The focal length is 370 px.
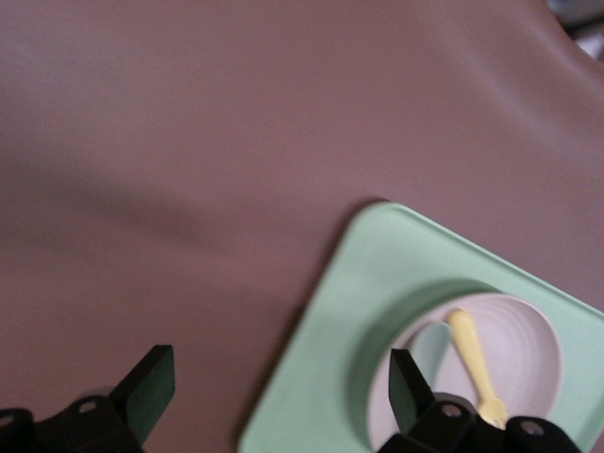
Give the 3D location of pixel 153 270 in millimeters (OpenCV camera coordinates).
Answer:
(-110, 29, 265)

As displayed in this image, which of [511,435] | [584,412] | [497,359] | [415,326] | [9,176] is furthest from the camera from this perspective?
[584,412]

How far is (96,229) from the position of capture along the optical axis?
25.1 cm

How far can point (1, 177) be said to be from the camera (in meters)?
0.231

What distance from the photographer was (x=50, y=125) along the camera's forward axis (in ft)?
0.760

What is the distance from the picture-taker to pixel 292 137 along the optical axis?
0.884ft

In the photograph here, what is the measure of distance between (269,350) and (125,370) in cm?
11.0

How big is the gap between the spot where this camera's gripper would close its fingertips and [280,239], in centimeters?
13.1

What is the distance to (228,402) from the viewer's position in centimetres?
30.1

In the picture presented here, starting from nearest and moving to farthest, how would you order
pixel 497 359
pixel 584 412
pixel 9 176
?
pixel 9 176 → pixel 497 359 → pixel 584 412

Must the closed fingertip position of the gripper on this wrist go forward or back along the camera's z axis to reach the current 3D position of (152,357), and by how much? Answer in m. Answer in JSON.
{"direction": "back", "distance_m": 0.028}

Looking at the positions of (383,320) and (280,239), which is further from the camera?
(383,320)

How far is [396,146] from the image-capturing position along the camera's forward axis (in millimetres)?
290

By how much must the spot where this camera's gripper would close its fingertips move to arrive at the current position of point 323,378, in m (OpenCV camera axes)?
(0.026, 0.065, 0.149)

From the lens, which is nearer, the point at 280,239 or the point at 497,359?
the point at 280,239

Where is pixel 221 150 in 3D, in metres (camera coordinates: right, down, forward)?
(-0.059, -0.057, 0.259)

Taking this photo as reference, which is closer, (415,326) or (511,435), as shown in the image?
(511,435)

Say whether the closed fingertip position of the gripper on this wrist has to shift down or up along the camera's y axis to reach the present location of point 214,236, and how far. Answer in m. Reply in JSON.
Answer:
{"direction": "up", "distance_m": 0.058}

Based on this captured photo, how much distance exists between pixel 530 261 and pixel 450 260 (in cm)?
9.2

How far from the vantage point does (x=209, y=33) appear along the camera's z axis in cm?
24.2

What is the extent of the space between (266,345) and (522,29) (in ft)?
1.089

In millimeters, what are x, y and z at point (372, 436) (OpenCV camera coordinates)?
(62, 188, 332)

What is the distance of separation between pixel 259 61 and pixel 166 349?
199 millimetres

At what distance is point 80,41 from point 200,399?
0.886 feet

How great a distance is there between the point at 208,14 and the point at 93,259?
183 mm

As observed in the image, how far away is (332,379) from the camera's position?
0.315 meters

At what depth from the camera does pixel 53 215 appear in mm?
243
